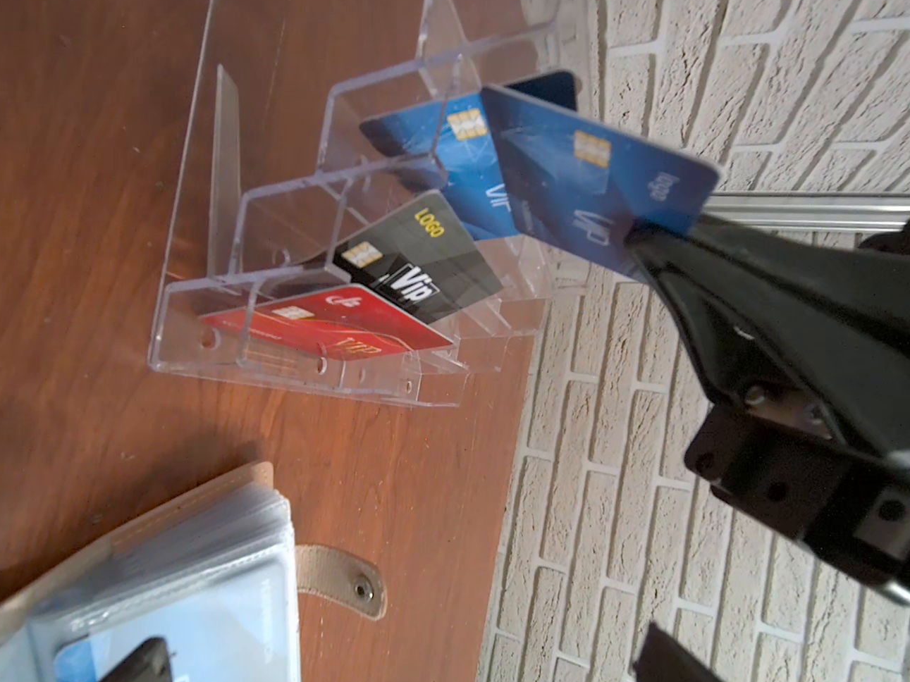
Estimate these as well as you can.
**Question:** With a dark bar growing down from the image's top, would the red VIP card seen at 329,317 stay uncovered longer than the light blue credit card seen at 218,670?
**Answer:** no

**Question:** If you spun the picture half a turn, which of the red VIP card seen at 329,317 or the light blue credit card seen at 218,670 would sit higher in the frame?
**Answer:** the light blue credit card

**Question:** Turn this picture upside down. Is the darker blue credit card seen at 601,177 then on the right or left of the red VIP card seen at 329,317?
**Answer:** left

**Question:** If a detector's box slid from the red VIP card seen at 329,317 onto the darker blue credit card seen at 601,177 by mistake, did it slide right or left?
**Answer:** right

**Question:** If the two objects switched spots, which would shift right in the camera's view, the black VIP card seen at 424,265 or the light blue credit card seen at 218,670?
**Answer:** the light blue credit card

